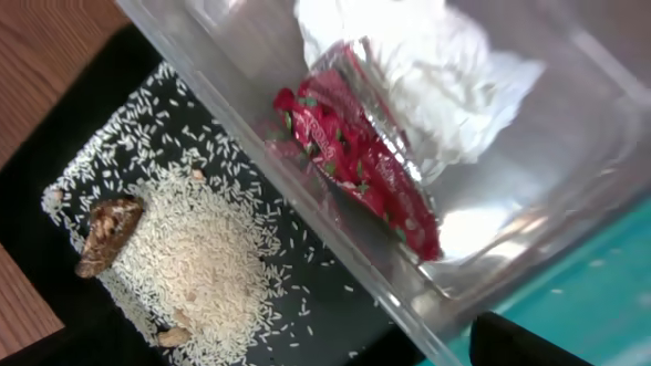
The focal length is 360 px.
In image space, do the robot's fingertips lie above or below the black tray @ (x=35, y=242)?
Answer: Below.
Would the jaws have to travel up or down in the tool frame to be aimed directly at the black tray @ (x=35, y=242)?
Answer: Down.
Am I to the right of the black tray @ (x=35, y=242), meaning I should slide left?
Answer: Yes.
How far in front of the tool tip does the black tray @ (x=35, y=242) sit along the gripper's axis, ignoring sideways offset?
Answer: About 15.6 cm.
